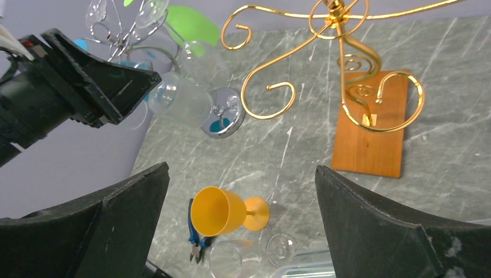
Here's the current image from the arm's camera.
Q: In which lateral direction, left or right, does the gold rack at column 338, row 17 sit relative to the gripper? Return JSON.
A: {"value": "right"}
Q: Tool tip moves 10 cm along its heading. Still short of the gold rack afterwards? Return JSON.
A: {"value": true}
